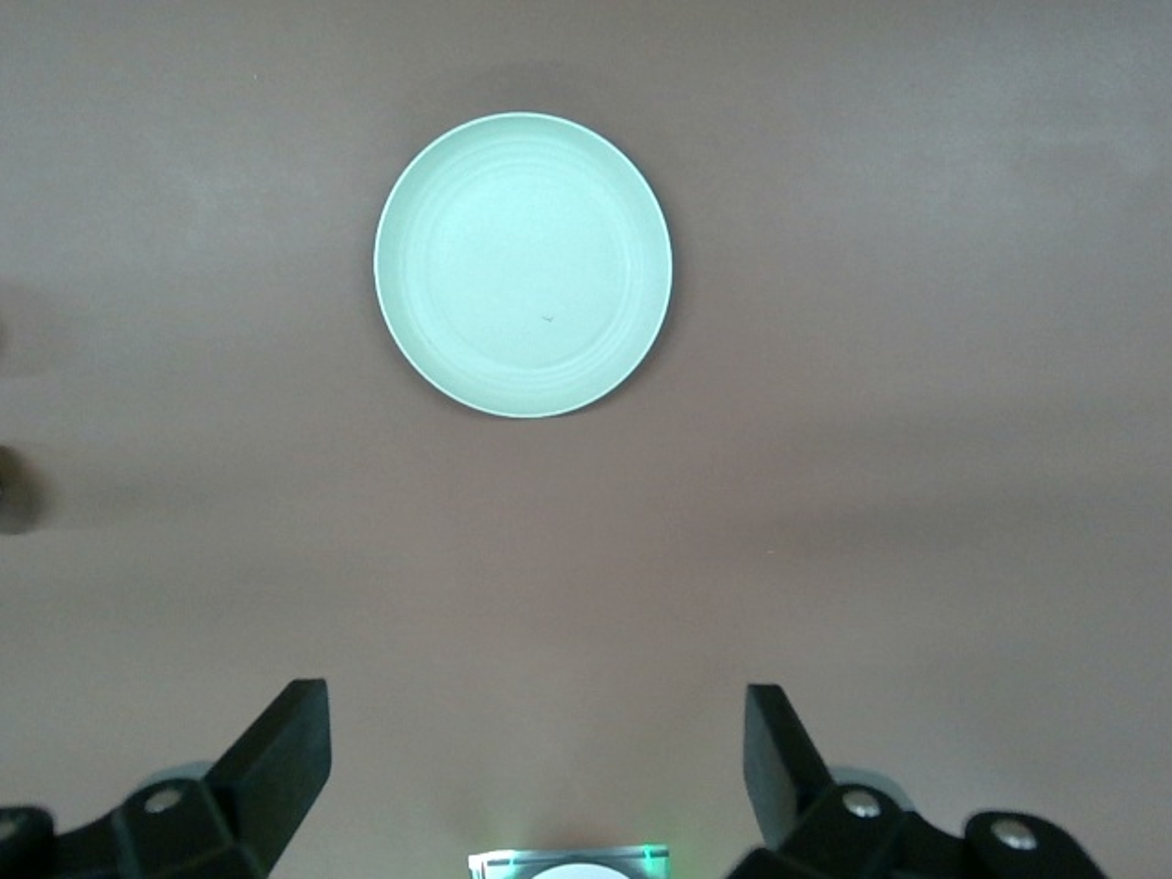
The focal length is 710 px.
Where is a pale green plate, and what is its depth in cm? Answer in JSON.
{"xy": [522, 248], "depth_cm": 55.4}
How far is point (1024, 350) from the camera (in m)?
0.575
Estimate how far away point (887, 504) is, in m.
0.603
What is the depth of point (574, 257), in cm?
55.5
